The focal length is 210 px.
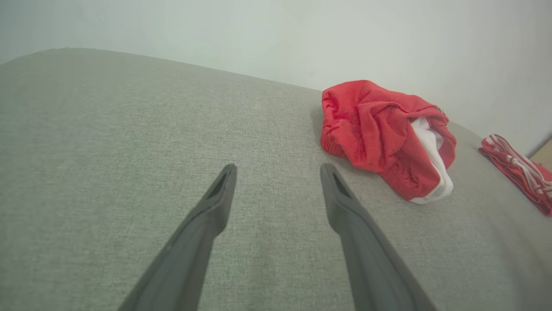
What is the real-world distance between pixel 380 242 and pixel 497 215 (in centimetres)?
35.2

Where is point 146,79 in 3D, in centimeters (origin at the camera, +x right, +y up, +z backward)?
(-18.9, 12.3, -29.4)

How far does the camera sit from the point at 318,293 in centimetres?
15.2

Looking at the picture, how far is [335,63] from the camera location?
604 millimetres

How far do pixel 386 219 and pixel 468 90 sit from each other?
83.0 cm

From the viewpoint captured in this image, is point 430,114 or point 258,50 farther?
point 258,50

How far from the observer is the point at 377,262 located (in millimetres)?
60

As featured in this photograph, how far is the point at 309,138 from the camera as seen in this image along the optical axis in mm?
274

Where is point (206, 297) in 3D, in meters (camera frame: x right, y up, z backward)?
(-0.046, -0.086, -0.132)

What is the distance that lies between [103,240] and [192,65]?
0.350 metres

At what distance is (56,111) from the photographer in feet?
0.664

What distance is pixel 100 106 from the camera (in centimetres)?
22.3

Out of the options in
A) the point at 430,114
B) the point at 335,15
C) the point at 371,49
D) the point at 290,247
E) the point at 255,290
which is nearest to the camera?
the point at 255,290

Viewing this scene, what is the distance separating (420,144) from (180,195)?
0.242m

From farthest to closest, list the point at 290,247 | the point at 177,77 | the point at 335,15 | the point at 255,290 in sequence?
1. the point at 335,15
2. the point at 177,77
3. the point at 290,247
4. the point at 255,290

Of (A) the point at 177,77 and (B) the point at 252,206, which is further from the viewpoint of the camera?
(A) the point at 177,77

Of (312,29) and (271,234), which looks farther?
(312,29)

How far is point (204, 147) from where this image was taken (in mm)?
214

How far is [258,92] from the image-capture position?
35.0 cm

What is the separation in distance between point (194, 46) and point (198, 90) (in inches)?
12.54

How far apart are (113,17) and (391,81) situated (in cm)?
78.9

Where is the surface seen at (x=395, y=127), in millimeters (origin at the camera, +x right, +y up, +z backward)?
(129, 40, -224)

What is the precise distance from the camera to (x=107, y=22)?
470mm
